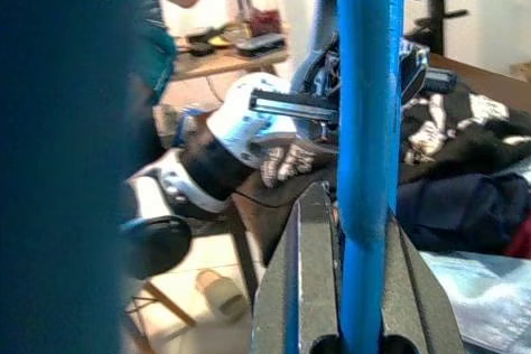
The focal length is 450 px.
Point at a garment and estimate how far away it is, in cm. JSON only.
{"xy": [473, 212], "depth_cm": 39.0}
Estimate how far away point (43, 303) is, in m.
0.070
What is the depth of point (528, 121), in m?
0.515
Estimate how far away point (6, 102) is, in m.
0.064
